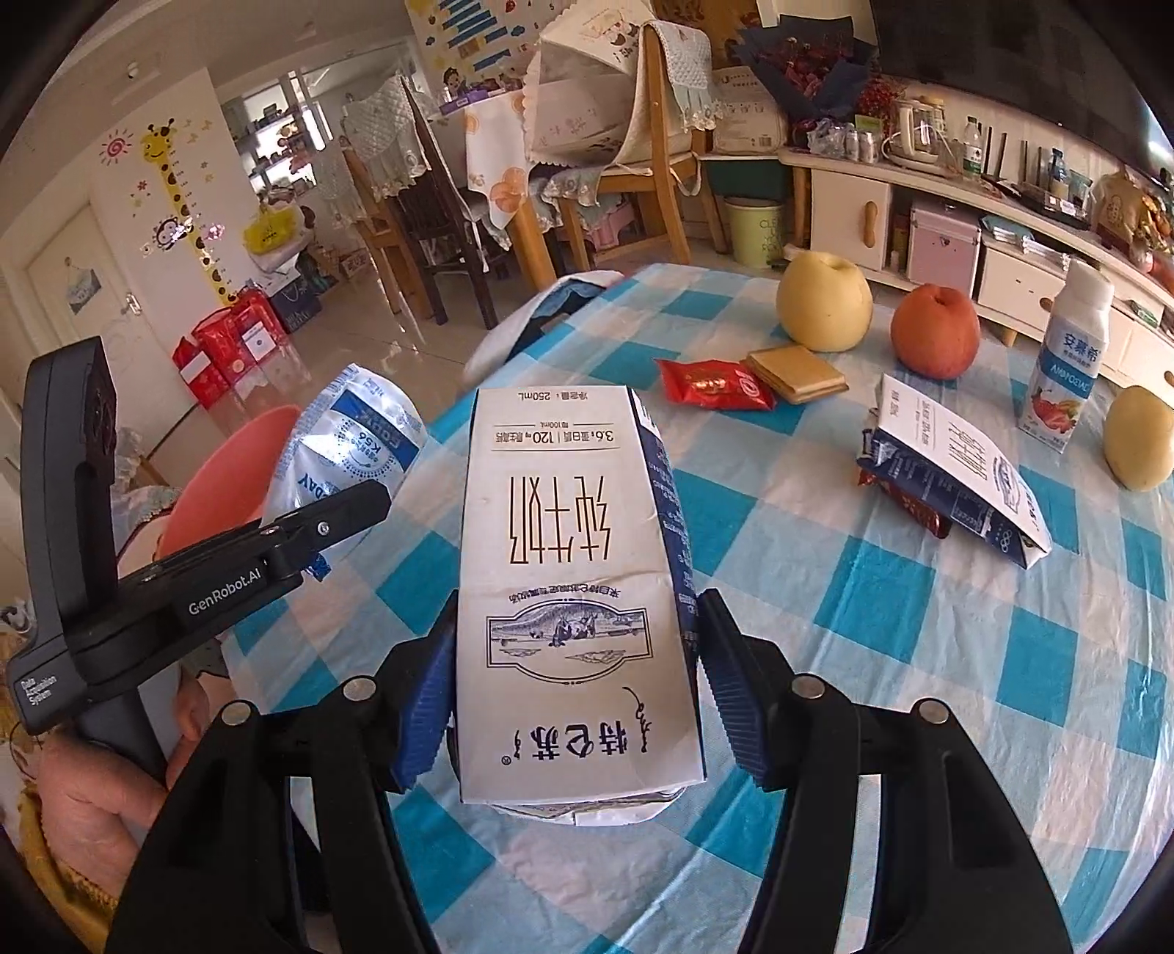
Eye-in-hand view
Quick one: is the milk carton under 1 inch wide?
no

